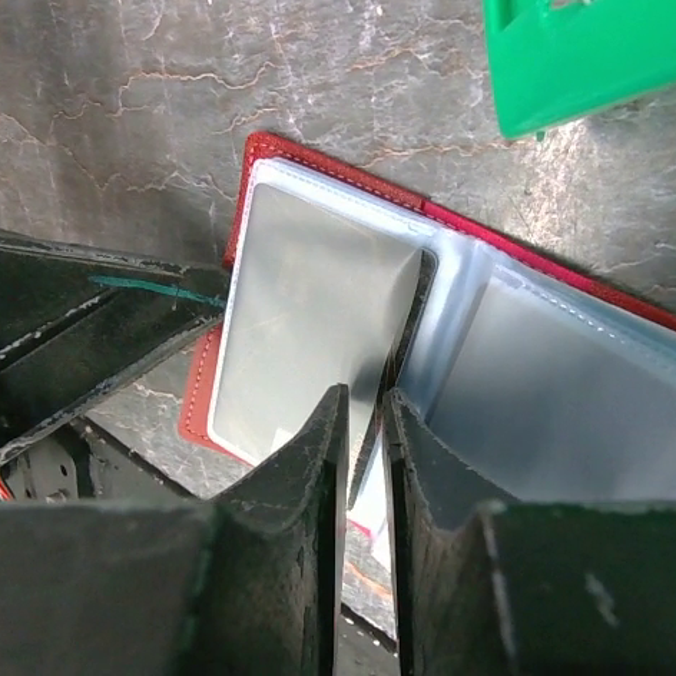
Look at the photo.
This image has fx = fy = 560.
Operator: How far does the holder at <332, 166> sit to either side of the jaws? Measure in m.
Robot: left by 0.007m
Operator: How far apart are the fingertips and the green bin at <632, 47>? Measure in m.
Robot: 0.110m
Operator: Still short of the holder at <332, 166> after the jaws advance 0.02m straight ahead? (yes/no)
Robot: yes
